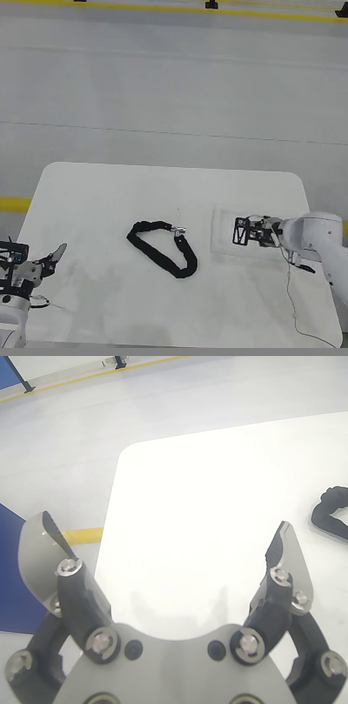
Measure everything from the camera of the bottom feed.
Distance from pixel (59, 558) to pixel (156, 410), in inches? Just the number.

81.5

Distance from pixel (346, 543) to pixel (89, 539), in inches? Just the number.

48.5

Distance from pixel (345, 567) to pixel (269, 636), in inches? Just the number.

11.4

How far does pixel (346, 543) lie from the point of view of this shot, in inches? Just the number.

11.2

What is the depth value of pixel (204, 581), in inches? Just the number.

11.8

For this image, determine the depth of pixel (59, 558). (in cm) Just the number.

9.1

